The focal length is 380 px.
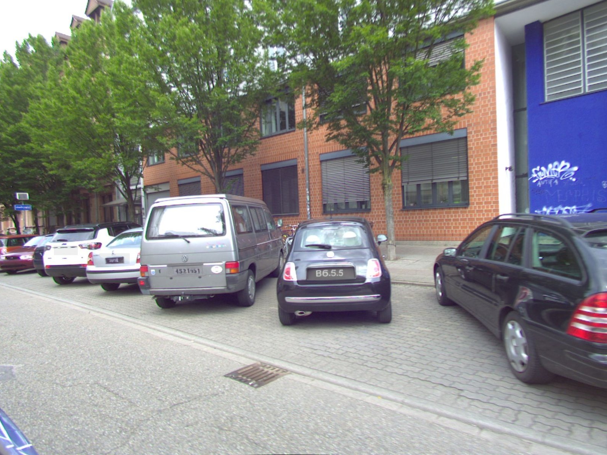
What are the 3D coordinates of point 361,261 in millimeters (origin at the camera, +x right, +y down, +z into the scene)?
(749, 426, 4948)

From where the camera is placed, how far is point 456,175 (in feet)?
42.1

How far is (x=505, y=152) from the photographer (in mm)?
12867

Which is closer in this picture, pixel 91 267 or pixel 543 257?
pixel 543 257

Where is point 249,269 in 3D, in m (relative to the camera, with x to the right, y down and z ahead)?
(-0.94, 0.71, 6.60)

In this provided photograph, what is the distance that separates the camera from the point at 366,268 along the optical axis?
5158 mm

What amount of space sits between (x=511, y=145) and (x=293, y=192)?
28.9 feet

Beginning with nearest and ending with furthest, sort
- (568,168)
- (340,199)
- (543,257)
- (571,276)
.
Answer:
(571,276) → (543,257) → (568,168) → (340,199)

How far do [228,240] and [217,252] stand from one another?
0.89 ft

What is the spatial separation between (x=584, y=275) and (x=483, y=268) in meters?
1.81

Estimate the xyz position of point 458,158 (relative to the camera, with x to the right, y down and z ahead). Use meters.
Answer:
(5.17, -2.23, 12.76)

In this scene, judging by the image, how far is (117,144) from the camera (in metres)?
20.1

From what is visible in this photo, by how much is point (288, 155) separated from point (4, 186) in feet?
72.1

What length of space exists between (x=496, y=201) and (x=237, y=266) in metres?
9.40

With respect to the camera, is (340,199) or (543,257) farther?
(340,199)

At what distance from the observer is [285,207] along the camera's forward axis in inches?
657

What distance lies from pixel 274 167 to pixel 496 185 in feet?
31.2

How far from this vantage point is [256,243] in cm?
708

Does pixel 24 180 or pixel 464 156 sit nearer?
pixel 464 156

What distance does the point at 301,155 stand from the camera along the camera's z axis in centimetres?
1679

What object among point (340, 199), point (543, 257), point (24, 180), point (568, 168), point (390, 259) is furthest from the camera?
point (24, 180)

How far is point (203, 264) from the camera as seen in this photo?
6.00 metres

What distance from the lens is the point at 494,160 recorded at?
1199 centimetres
